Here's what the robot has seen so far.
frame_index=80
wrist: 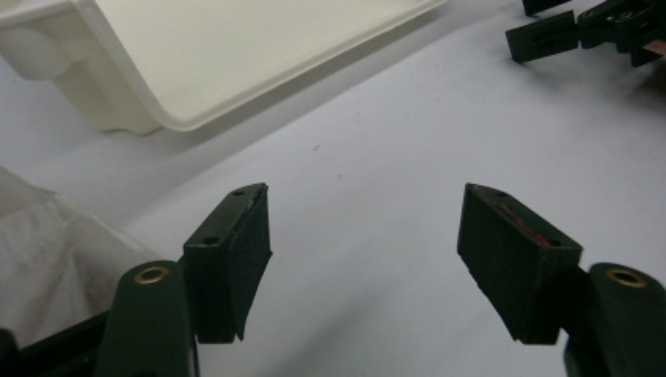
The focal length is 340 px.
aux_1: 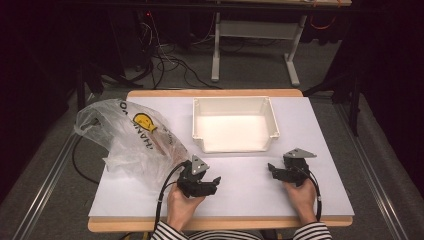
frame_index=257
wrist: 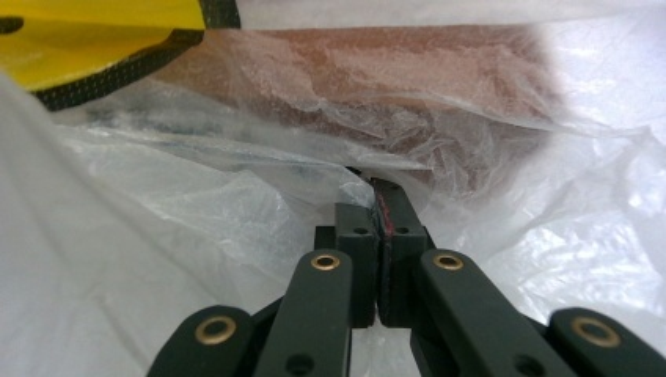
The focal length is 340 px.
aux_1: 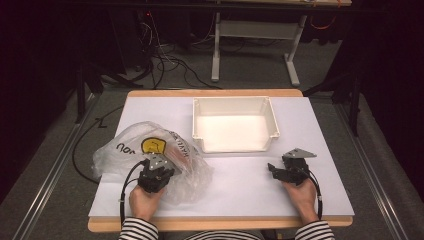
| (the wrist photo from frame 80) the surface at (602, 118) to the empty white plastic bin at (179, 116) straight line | 25 cm |
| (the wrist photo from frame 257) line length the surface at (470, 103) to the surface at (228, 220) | 12 cm |
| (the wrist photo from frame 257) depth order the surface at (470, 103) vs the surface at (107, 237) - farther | the surface at (470, 103) |
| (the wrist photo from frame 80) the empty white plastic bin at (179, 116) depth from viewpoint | 16 cm |
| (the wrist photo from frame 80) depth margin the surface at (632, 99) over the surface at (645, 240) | 6 cm |
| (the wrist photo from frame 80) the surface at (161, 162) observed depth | 18 cm |
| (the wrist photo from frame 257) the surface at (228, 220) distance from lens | 14 cm |
